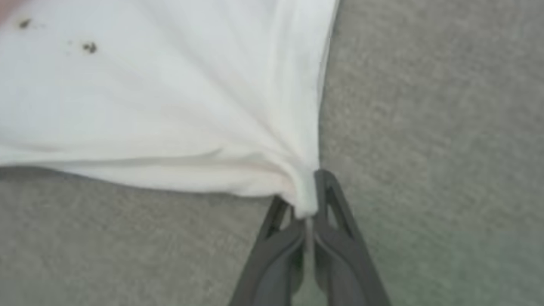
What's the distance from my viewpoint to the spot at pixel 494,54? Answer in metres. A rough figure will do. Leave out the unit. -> 0.13
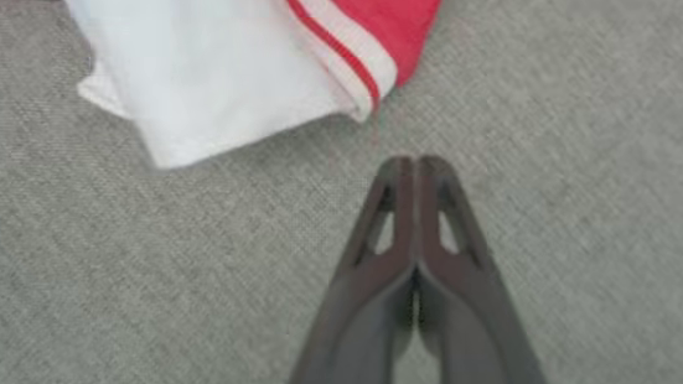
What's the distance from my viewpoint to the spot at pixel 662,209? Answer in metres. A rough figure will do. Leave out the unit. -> 0.17
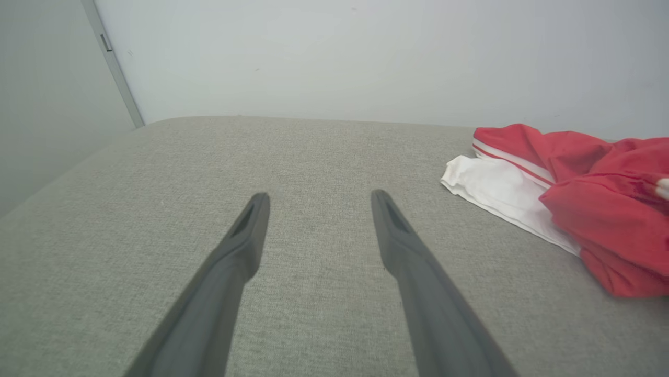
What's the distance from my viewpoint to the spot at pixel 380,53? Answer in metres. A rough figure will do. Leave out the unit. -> 0.53
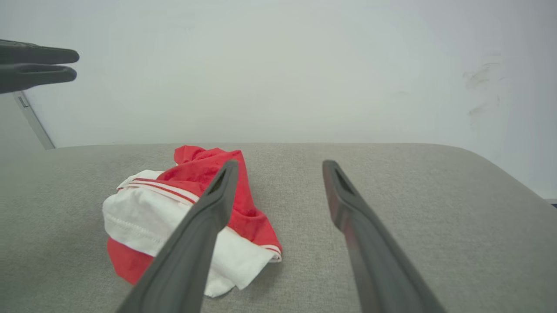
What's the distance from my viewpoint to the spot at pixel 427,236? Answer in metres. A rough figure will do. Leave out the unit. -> 0.23
